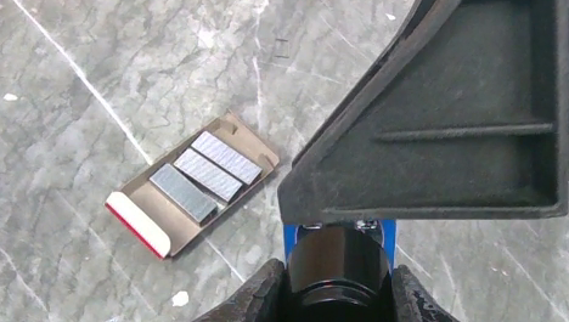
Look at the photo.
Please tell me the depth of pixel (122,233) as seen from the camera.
25.7 cm
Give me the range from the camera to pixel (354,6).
35.0 cm
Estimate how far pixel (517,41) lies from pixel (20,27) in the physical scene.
26.0 cm
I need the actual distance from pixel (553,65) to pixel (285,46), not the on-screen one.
21.4 cm
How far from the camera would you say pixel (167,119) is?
28.9 cm
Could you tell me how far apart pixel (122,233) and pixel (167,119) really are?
6.6 cm
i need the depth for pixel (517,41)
13.4 cm
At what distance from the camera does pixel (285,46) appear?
32.4 cm
